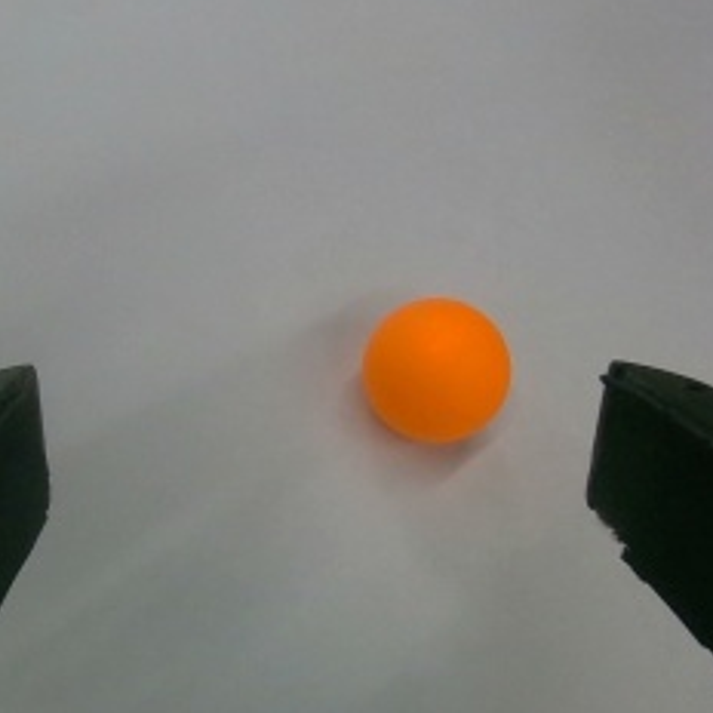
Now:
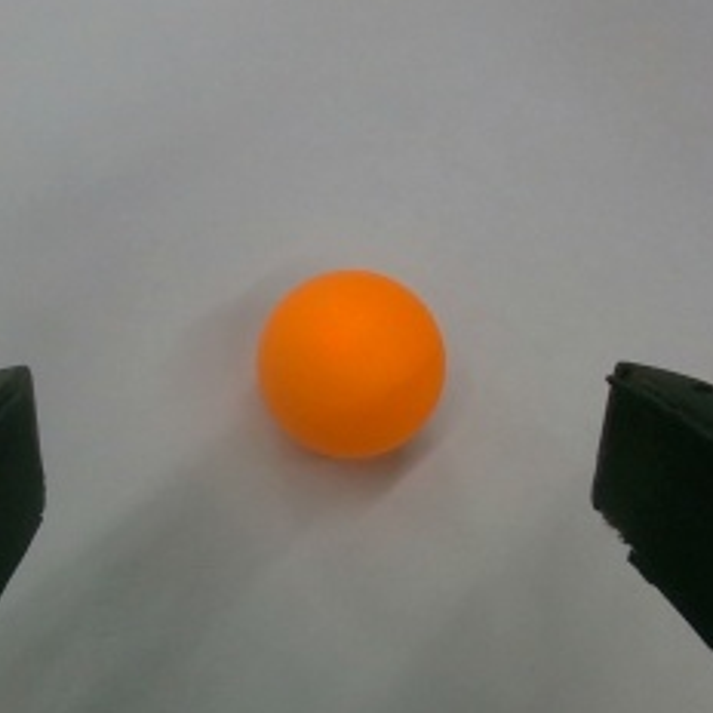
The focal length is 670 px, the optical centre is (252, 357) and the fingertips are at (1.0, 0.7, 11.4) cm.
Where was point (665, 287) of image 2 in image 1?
[678, 334]
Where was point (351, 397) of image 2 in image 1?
[439, 397]
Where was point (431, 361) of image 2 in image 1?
[500, 373]
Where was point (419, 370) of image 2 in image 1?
[489, 379]
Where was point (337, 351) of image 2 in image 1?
[431, 361]
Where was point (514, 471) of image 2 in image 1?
[549, 469]
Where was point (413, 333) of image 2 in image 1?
[487, 351]
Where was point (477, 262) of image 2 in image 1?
[527, 302]
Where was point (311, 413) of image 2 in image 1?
[402, 410]
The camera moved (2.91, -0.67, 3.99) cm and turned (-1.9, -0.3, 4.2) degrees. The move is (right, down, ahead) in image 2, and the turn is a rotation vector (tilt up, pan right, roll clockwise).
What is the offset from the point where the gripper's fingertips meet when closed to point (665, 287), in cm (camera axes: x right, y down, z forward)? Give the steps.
In image 1: (678, 334)
Lens distortion: small, but the shift is too small to rely on once the turn is undone
Depth by eye ≈ 19.3 cm
Right of the camera = (x - centre x) · depth / focal length = (665 - 252) · 19.3 / 670 = 11.9 cm
Down from the camera = (y - centre y) · depth / focal length = (287 - 357) · 19.3 / 670 = -2.0 cm
Offset = (right, down, depth) - fingertips = (11.9, -2.0, 19.3) - (1.0, 0.7, 11.4) = (10.9, -2.7, 7.9) cm
Between the fingers? no
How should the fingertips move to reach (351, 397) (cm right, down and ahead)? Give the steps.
In image 1: (439, 397)
Lens distortion: small
Corrected for the turn = (439, 397) rotated by (1.9, 0.3, -4.2) degrees = (444, 361)
Parallax in x = 444 - 351 = 93 px
Pixels from centre = 444 - 252 = 192 px
Depth = (focal length · move right - pixels from centre · move ahead) / parallax = (670 · 2.91 - 192 · 3.99) / 93 = (1949.7 - 766.08) / 93 = 1183.62 / 93 = 12.7 cm
Right of the camera = (x - centre x) · depth / focal length = (351 - 252) · 12.7 / 670 = 1.9 cm
Down from the camera = (y - centre y) · depth / focal length = (397 - 357) · 12.7 / 670 = 0.8 cm
Offset = (right, down, depth) - fingertips = (1.9, 0.8, 12.7) - (1.0, 0.7, 11.4) = (0.9, 0.1, 1.3) cm
Between the fingers? maybe
